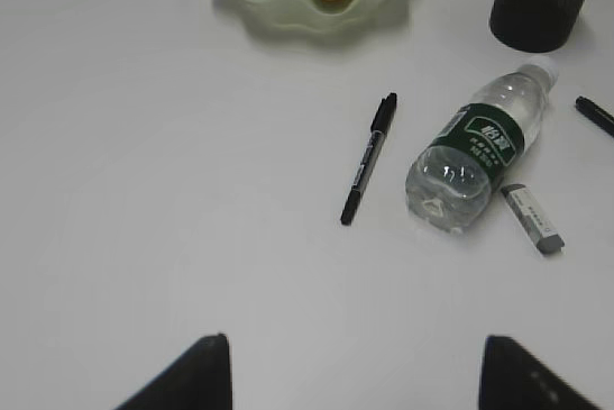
**What's the depth of the bottle at [452, 179] in this frame? Tell me briefly.**
About 37.8 cm from the camera.

**The bottle at [452, 179] width? Tell me briefly.**
Looks like 5.4 cm.

**What's the spatial distance between the glossy black pen at [383, 118] and the bottle at [452, 179]? Tell me briefly.**
About 10.7 cm apart.

